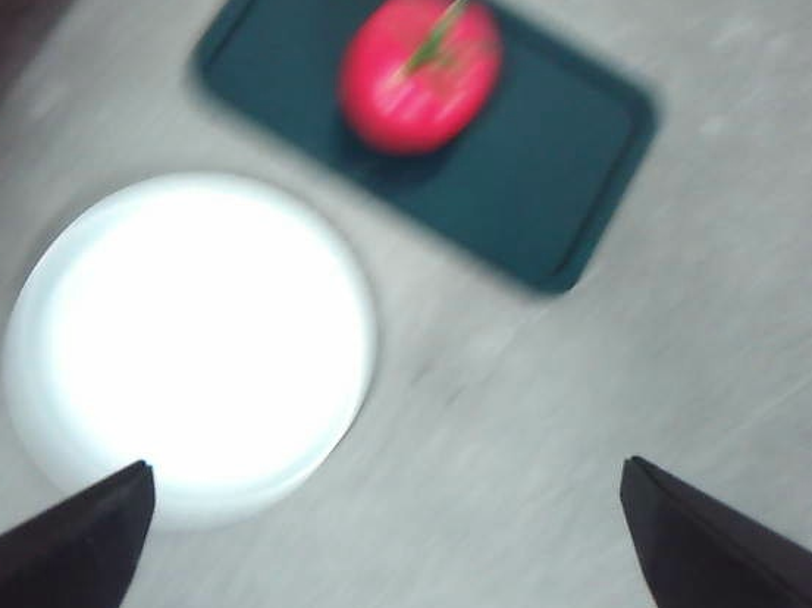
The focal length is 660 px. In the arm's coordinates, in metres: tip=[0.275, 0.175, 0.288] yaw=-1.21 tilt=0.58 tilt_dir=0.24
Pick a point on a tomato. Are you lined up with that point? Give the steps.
Tomato: pixel (420, 69)
Spot straight below the gripper: (347, 466)
Gap right in the picture ≈ 0.030 m
Gap up in the picture ≈ 0.200 m
Picture right, in the arm's axes = (cos(yaw), sin(yaw)) = (cos(-1.21), sin(-1.21)) = (0.353, -0.936)
Picture up, in the arm's axes = (-sin(yaw), cos(yaw)) = (0.936, 0.353)
Move = gap right × picture right + gap up × picture up = 0.030 × (0.353, -0.936) + 0.200 × (0.936, 0.353) = (0.198, 0.043) m
New position = tip + move = (0.275, 0.175) + (0.198, 0.043) = (0.473, 0.218) m
Length of the move = √(0.198² + 0.043²) = 0.203 m
Lined up (within 0.02 m)? 0.203 ≥ 0.02, so no
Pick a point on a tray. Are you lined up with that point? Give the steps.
Tray: pixel (527, 187)
Spot straight below the gripper: (347, 466)
Gap right in the picture ≈ 0.108 m
Gap up in the picture ≈ 0.172 m
Picture right, in the arm's axes = (cos(yaw), sin(yaw)) = (cos(-1.21), sin(-1.21)) = (0.353, -0.936)
Picture up, in the arm's axes = (-sin(yaw), cos(yaw)) = (0.936, 0.353)
Move = gap right × picture right + gap up × picture up = 0.108 × (0.353, -0.936) + 0.172 × (0.936, 0.353) = (0.199, -0.040) m
New position = tip + move = (0.275, 0.175) + (0.199, -0.040) = (0.474, 0.135) m
Length of the move = √(0.199² + (-0.040)²) = 0.203 m
Lined up (within 0.02 m)? 0.203 ≥ 0.02, so no
